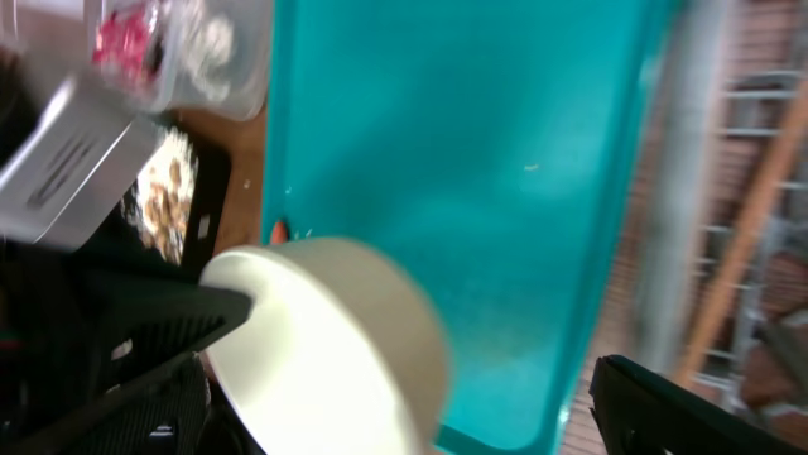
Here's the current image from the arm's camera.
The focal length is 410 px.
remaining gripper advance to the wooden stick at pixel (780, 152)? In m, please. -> ~0.128 m.
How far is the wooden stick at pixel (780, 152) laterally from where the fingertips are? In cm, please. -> 18.8 cm right.
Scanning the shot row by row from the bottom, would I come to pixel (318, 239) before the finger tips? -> No.
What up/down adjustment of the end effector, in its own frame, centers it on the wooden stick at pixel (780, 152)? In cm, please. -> 2.1 cm up.
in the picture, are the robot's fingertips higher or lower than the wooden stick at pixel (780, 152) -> Lower.
